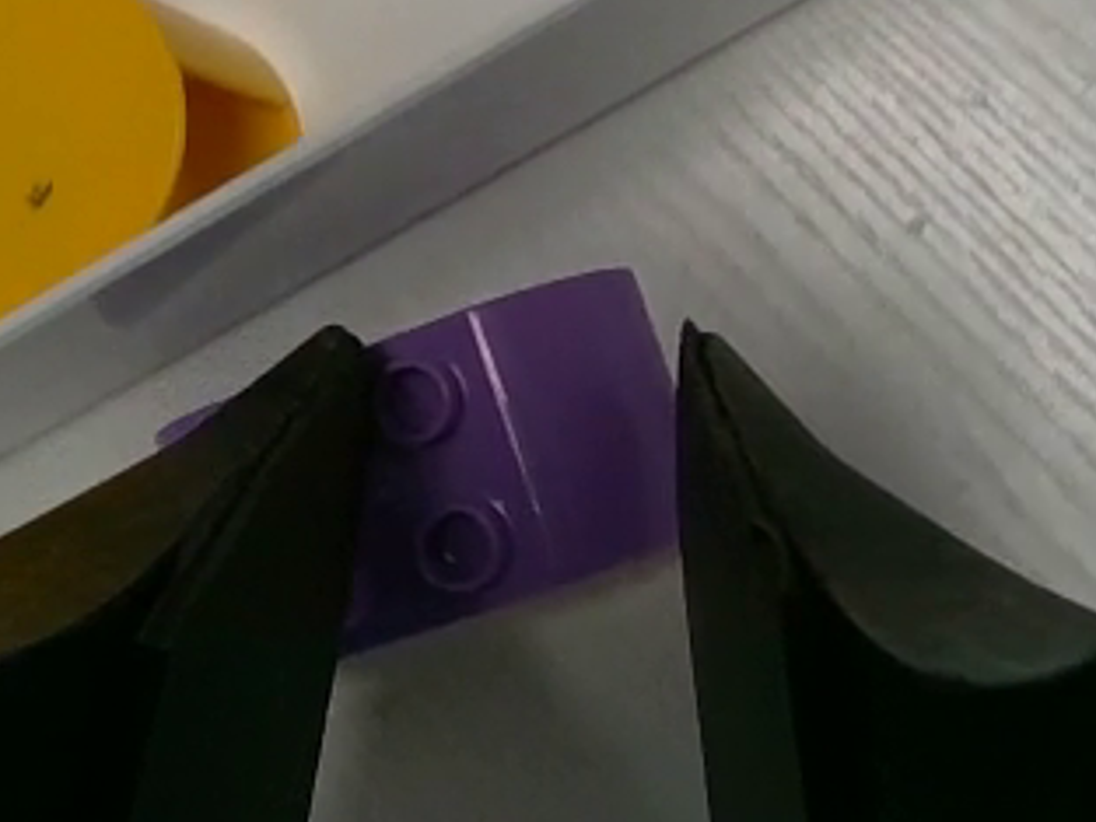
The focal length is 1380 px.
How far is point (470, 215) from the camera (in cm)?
17.0
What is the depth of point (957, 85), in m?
0.159
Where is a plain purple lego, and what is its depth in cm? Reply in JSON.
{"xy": [519, 470], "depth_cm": 14.8}
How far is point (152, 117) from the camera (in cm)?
14.4
